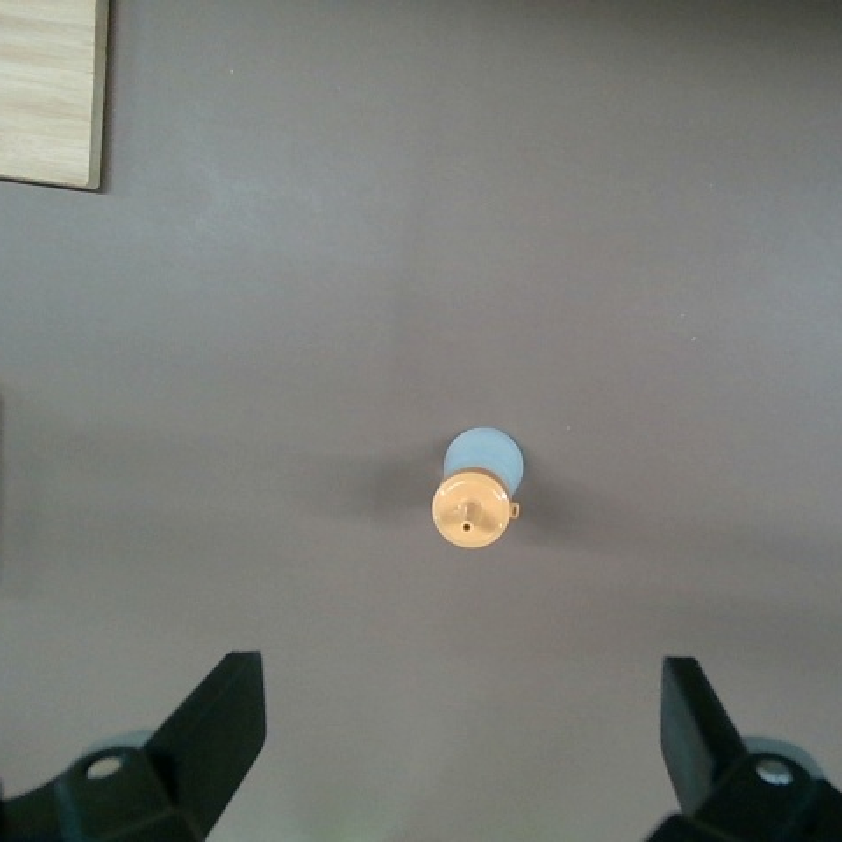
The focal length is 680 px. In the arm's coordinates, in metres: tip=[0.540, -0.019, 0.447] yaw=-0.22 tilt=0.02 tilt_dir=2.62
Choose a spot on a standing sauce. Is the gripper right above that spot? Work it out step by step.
Standing sauce: pixel (476, 497)
Where the gripper would land: (507, 437)
Gap right in the picture ~ -0.018 m
Gap up in the picture ~ -0.020 m
Picture right, in the arm's axes = (cos(yaw), sin(yaw)) = (cos(-0.22), sin(-0.22)) = (0.976, -0.218)
Picture up, in the arm's axes = (-sin(yaw), cos(yaw)) = (0.218, 0.976)
Move = gap right * picture right + gap up * picture up = -0.018 * (0.976, -0.218) + (-0.020) * (0.218, 0.976) = (-0.022, -0.016) m
Target = tip + move = (0.540, -0.019) + (-0.022, -0.016) = (0.518, -0.035) m
Length of the move = sqrt((-0.022)**2 + (-0.016)**2) = 0.027 m
Lined up (within 0.02 m)? 0.027 >= 0.02, so no
